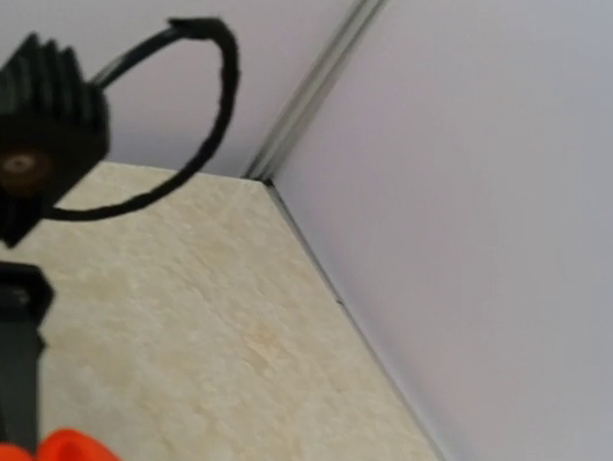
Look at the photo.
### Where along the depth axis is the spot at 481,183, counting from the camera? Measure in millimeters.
727 mm.

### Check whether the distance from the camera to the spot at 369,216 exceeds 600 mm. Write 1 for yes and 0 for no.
1

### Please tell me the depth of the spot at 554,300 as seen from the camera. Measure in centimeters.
65 cm.

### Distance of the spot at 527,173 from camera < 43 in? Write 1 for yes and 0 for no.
1

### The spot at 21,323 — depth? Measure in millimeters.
163 mm.

